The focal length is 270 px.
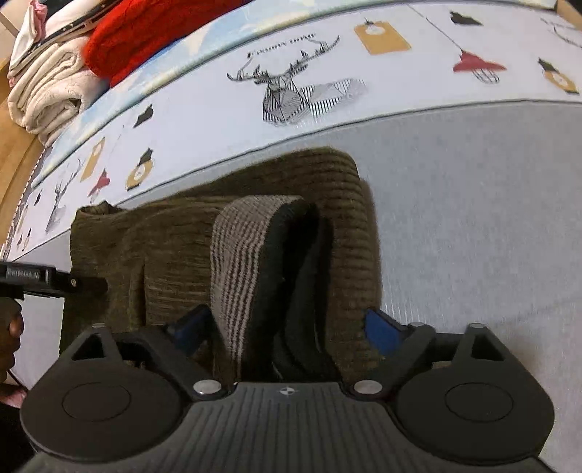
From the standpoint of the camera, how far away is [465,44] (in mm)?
227

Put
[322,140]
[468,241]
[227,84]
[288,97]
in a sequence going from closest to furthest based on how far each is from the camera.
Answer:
[468,241]
[322,140]
[288,97]
[227,84]

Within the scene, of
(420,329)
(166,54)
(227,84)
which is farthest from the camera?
(166,54)

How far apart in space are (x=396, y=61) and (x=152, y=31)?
2.405 feet

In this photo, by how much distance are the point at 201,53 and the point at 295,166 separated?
504 millimetres

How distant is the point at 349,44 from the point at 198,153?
10.05 inches

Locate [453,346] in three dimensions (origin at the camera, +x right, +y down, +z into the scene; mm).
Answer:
(55, 34, 74)

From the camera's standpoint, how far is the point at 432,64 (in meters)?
0.23

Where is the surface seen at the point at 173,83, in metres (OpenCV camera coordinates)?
(-0.238, -0.334, 0.457)

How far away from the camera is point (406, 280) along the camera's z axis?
164 millimetres

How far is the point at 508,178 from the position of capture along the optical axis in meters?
0.16

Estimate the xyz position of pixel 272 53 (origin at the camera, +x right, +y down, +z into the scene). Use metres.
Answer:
(-0.025, -0.301, 0.353)

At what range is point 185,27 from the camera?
0.56m

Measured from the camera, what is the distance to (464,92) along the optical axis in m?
0.20

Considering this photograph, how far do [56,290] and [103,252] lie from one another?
0.06 metres

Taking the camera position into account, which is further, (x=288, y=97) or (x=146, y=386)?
(x=288, y=97)

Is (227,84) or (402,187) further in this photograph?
(227,84)

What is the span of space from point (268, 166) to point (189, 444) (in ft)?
0.53

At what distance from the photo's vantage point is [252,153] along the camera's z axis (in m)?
0.27

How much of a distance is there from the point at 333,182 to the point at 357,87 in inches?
6.59

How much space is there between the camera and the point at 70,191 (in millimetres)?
469

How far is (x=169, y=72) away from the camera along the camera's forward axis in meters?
0.48

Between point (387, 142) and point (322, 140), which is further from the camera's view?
point (322, 140)
